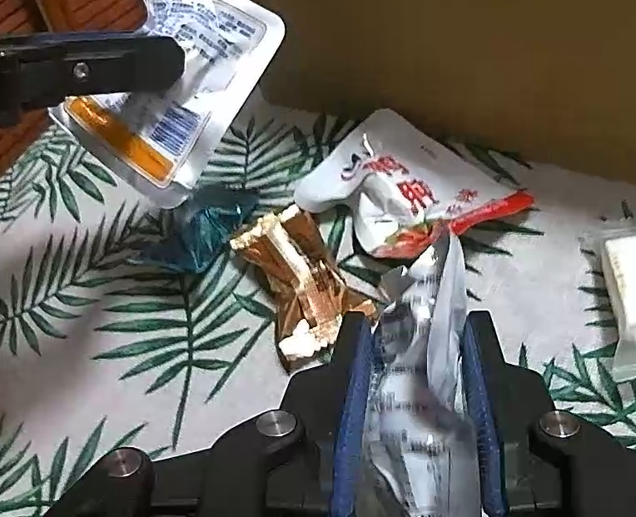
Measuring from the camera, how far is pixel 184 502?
0.07 metres

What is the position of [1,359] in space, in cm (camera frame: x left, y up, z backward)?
(16.3, -5.5, -22.2)

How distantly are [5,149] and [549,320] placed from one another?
807mm

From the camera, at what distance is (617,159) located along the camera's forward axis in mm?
187

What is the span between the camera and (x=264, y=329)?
0.20 metres

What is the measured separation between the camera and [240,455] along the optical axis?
7.9 centimetres

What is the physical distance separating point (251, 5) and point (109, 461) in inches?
6.53

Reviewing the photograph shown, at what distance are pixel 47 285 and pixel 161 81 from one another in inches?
5.73

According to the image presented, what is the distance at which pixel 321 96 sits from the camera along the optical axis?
0.27 meters

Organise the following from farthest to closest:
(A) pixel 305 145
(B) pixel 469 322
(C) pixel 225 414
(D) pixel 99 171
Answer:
(D) pixel 99 171 → (A) pixel 305 145 → (C) pixel 225 414 → (B) pixel 469 322

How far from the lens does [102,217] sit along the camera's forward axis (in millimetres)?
270

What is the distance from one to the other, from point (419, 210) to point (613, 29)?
4.03 inches

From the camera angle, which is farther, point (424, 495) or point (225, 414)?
point (225, 414)

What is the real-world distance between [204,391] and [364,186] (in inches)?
4.13

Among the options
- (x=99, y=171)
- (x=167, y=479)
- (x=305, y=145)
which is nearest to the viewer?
(x=167, y=479)

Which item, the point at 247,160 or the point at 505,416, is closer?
the point at 505,416

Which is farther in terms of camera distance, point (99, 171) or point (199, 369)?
point (99, 171)

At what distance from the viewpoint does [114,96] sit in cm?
17.4

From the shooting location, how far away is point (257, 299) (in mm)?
209

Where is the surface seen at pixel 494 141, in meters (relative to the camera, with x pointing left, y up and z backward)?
(-0.081, 0.054, -0.223)

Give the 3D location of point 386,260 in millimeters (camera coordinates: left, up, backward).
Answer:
(-27, -1, -204)

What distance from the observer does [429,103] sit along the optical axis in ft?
0.74

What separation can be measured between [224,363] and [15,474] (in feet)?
0.37
